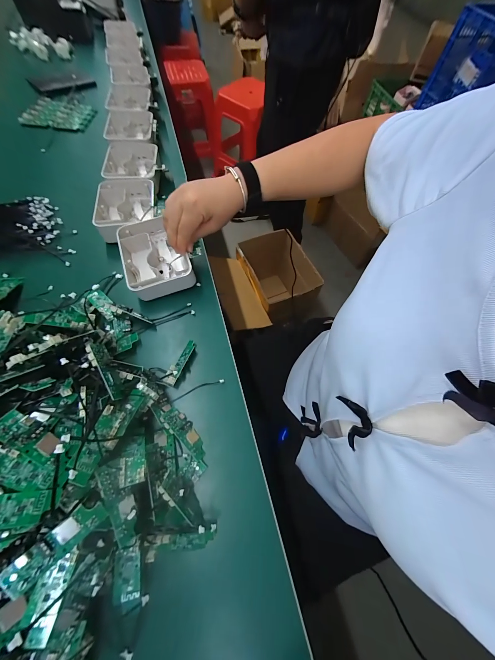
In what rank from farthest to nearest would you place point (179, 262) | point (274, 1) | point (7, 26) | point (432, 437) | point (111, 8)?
point (111, 8), point (7, 26), point (274, 1), point (179, 262), point (432, 437)

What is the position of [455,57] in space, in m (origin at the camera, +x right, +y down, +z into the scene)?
(0.948, -1.244, 0.995)

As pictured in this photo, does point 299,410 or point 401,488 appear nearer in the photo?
point 401,488

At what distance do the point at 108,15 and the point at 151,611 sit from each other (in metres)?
1.625

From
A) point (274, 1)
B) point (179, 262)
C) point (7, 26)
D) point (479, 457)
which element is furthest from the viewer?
point (7, 26)

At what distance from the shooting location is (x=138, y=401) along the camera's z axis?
292 millimetres

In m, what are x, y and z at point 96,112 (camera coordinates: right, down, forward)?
(-0.407, -0.591, 0.636)

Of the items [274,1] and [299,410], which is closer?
[299,410]

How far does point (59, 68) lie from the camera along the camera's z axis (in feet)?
2.463

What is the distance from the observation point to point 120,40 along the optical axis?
721 mm

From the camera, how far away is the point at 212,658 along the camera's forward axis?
280mm

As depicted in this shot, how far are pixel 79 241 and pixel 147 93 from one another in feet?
1.688

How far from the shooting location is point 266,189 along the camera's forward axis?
14.33 inches

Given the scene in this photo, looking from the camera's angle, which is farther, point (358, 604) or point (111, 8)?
point (111, 8)

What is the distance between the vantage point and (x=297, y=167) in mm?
343

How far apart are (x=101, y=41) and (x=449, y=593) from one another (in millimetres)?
1518

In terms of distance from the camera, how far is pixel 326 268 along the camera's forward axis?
1.322 metres

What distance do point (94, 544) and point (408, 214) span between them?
16.89 inches

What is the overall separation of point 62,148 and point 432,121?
0.738 m

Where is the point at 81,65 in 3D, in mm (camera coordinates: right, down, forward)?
(-543, -873, 767)

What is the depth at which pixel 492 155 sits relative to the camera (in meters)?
0.163

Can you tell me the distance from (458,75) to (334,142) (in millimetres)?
1307

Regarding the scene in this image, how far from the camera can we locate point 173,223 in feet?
1.112
